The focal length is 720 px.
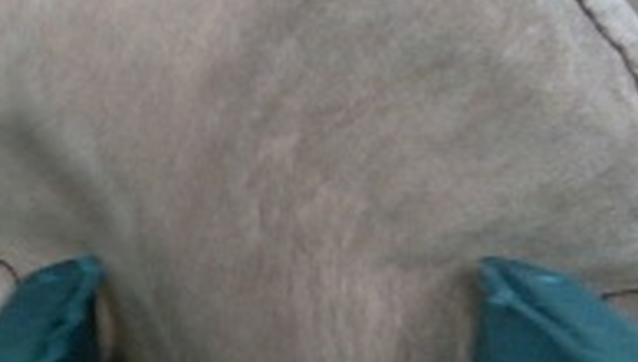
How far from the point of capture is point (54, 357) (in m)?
0.07

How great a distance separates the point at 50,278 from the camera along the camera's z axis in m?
0.09

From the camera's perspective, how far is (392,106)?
0.10 meters

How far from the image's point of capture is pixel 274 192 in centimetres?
9.5

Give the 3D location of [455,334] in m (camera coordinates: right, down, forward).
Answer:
(0.019, 0.021, 0.101)

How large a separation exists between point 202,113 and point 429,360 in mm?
45

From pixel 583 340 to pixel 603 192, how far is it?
26 millimetres

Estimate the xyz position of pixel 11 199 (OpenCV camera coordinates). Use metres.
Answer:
(-0.045, 0.002, 0.100)

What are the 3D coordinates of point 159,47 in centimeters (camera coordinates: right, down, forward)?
(-2.1, -1.7, 9.2)

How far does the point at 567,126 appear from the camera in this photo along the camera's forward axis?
3.83 inches

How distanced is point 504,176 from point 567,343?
2.6 centimetres

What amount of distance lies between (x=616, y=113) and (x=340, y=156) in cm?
3.5

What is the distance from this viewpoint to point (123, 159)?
0.294 feet

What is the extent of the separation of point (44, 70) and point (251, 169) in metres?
0.03

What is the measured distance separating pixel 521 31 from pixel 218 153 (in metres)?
0.04

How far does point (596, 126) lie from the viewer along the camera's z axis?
3.83 inches

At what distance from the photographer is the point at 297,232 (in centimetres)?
9.5

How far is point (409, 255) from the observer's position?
0.329 feet
